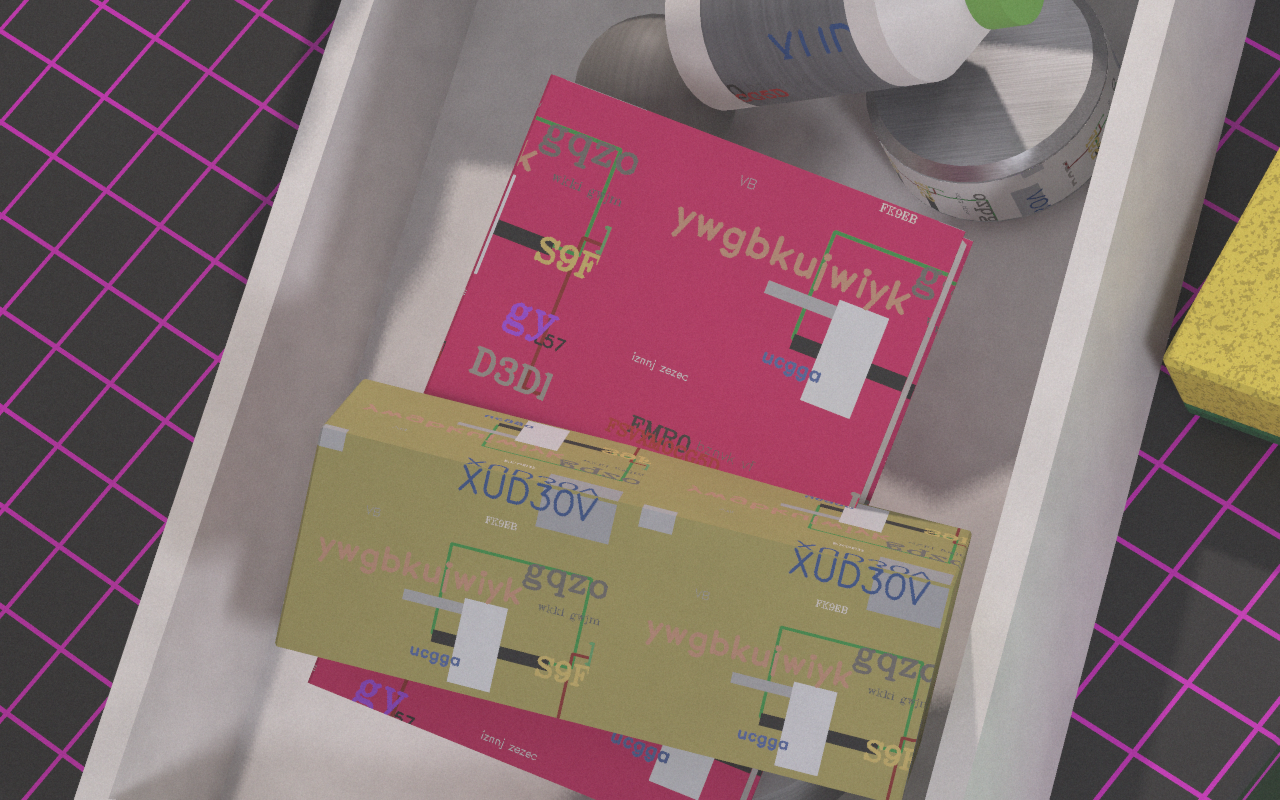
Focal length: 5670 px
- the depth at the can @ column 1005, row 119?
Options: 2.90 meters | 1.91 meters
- 1.91 meters
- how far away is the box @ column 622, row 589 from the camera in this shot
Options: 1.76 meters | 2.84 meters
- 1.76 meters
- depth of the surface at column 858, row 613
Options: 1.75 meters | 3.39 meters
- 1.75 meters
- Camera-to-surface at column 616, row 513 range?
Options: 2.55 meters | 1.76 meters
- 1.76 meters
